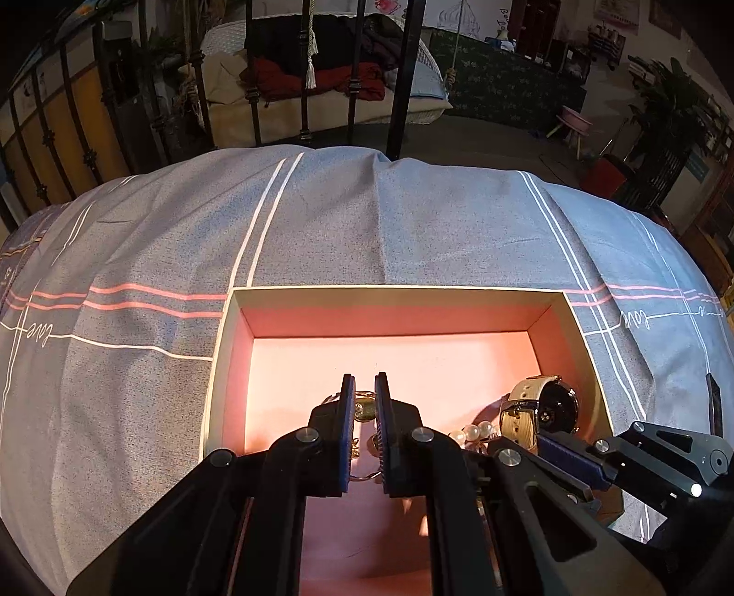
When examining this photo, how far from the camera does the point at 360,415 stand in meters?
0.145

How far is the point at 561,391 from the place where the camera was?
12.2 centimetres

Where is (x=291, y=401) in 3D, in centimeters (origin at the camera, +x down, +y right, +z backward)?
(5.2, -4.2, -14.8)

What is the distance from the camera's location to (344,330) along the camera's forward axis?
0.166 metres

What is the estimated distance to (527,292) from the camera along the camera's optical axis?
149mm

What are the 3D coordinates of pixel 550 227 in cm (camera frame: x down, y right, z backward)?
(-9.3, 20.8, -26.1)

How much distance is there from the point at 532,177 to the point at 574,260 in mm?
149

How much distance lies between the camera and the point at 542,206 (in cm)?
27.8

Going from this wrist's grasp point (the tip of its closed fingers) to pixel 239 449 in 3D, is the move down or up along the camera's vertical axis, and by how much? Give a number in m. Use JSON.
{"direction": "down", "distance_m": 0.037}

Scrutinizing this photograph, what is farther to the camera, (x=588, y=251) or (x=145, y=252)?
(x=588, y=251)

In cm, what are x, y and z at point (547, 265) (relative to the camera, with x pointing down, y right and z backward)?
(-4.2, 17.3, -22.7)

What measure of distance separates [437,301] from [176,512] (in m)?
0.145

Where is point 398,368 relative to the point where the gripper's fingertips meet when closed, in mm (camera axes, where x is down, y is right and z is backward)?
(1, 19, -35)

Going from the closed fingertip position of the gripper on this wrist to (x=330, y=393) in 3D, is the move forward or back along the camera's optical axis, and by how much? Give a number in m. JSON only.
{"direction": "forward", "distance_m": 0.023}

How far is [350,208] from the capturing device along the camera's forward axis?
23.1cm

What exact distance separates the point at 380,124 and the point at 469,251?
1.134 m

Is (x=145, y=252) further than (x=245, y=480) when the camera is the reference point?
Yes

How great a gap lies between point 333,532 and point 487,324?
15.7 cm

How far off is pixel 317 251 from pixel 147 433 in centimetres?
17.3

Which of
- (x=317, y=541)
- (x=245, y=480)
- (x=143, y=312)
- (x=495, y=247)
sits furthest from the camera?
(x=495, y=247)

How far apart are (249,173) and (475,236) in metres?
0.224

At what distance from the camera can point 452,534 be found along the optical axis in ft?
0.140

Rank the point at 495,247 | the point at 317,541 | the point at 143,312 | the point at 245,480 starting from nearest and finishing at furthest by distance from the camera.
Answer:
the point at 245,480
the point at 317,541
the point at 143,312
the point at 495,247

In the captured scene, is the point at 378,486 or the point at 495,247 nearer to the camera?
the point at 378,486

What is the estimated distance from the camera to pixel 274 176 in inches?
9.26

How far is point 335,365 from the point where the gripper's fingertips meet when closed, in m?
0.037

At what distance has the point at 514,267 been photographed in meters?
0.219
